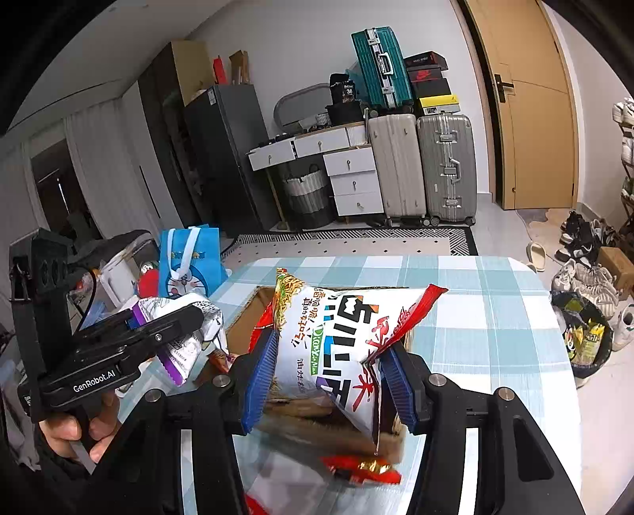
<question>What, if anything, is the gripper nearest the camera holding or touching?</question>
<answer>The gripper is holding a white and red snack bag between its blue-padded jaws.</answer>
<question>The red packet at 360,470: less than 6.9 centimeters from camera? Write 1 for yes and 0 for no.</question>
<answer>0</answer>
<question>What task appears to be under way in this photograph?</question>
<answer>Packaged snacks appear to be being moved into or out of a cardboard box on a table.</answer>
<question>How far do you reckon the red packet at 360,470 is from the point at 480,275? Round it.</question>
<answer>41 centimeters.</answer>
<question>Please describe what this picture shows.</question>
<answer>The picture shows a gripper holding a white and red snack bag over a cardboard box on a checked tablecloth, with a second, hand-held gripper holding a white and purple packet at the left, and suitcases, a white desk and a wooden door in the background.</answer>
